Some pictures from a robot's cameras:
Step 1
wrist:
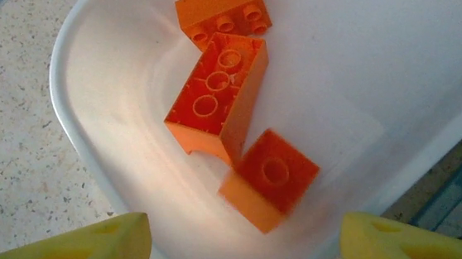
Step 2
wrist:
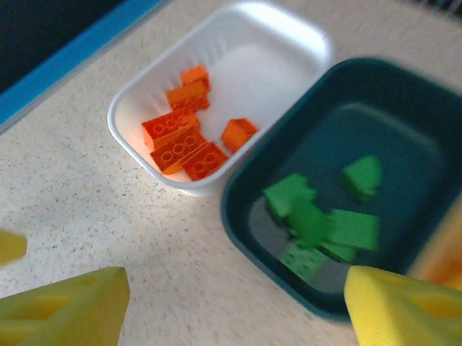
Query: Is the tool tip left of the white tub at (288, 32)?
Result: yes
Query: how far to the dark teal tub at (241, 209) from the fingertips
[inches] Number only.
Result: 8.0
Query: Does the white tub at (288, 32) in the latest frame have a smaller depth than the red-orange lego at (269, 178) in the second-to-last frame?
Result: no
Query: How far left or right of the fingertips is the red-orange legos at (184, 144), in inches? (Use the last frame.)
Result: 2.3 to the left
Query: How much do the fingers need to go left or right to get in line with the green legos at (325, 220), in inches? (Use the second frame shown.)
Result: 3.1 to the right
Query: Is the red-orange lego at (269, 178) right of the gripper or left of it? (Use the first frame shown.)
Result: right
